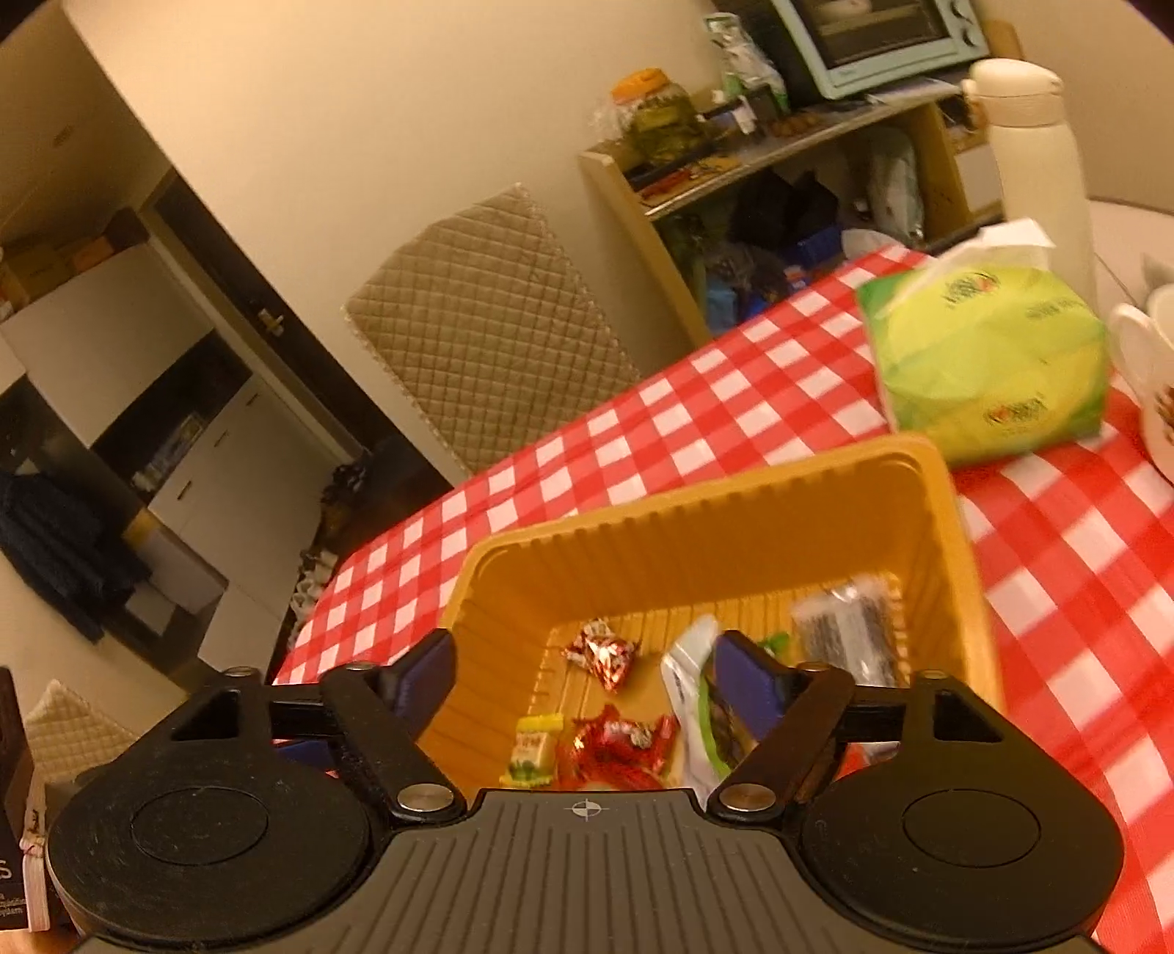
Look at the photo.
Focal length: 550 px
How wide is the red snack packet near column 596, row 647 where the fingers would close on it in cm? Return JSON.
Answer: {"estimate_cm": 2.6}
